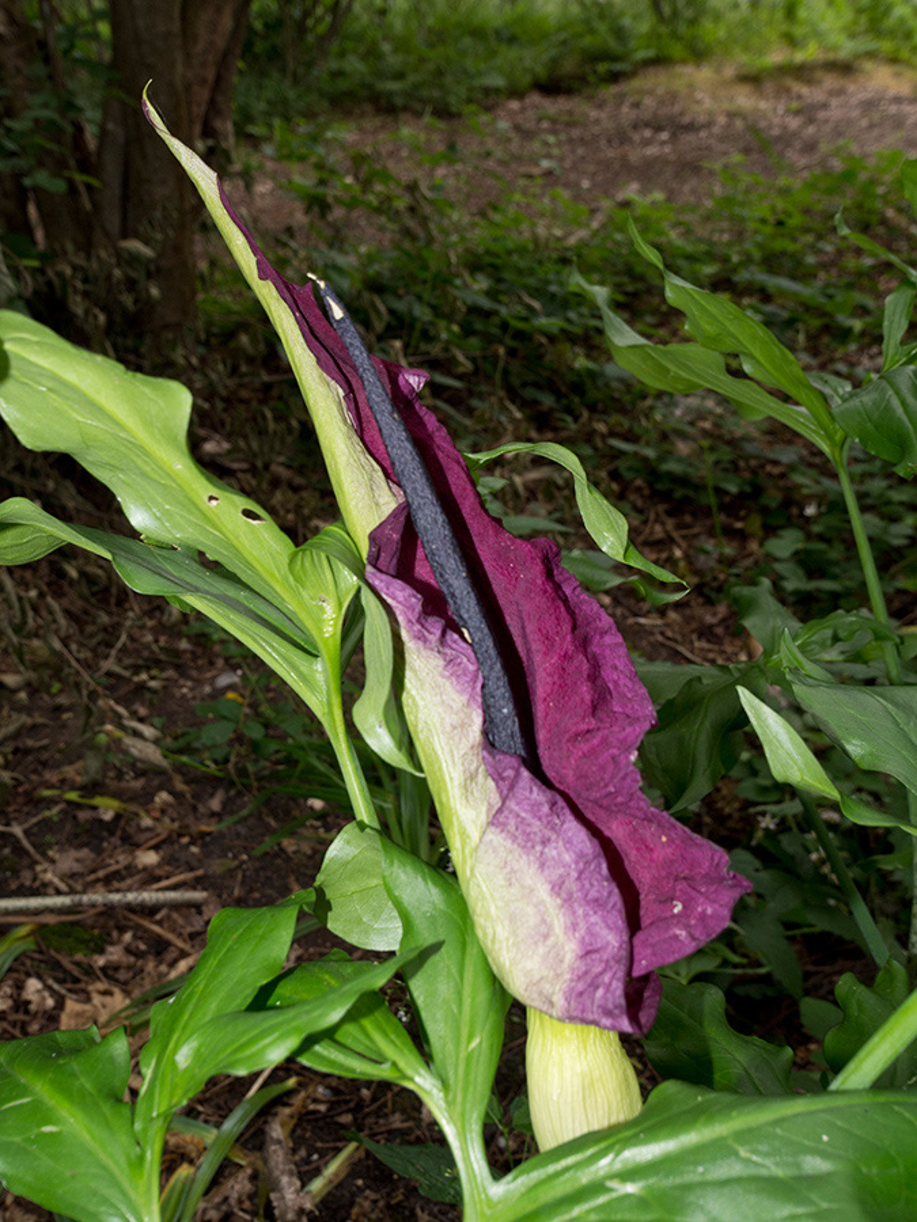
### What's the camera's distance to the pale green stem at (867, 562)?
85.0 centimeters

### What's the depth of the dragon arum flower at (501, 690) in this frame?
48.1 centimeters

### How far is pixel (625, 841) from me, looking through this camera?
47.9 centimeters

